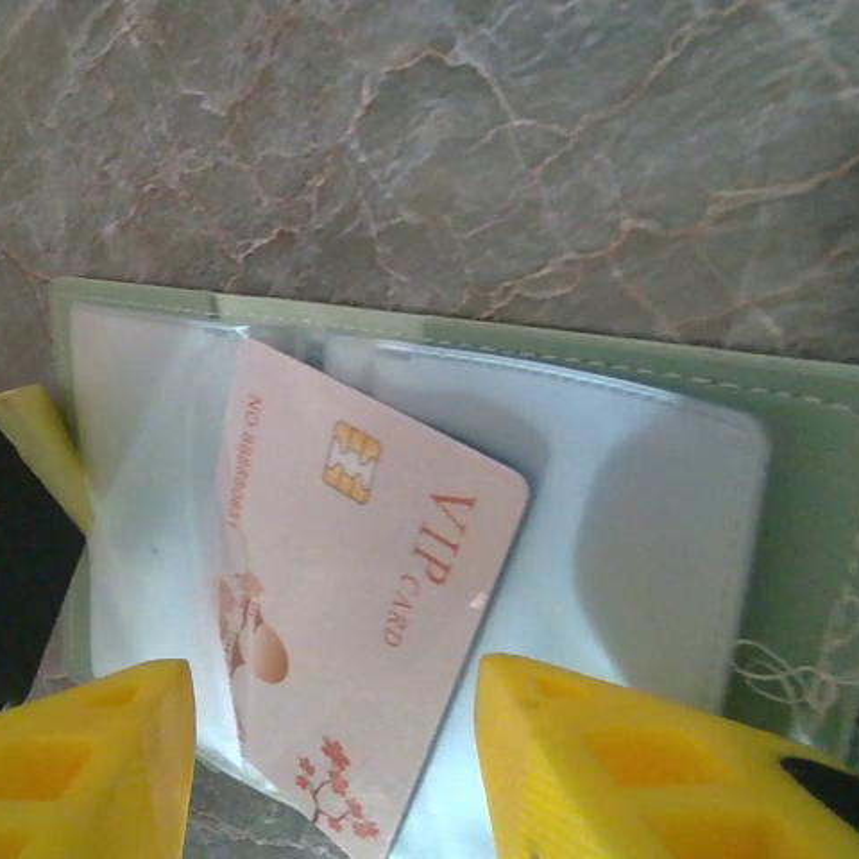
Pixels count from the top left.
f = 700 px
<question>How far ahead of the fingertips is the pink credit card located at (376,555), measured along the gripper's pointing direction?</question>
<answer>Around 0.029 m forward.</answer>
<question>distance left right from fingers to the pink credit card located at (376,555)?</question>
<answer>0.008 m to the right or so.</answer>
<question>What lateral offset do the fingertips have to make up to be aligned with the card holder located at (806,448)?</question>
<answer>Roughly 0.053 m to the right.</answer>
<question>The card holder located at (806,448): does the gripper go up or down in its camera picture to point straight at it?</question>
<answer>It has to go up to point at the card holder located at (806,448).</answer>
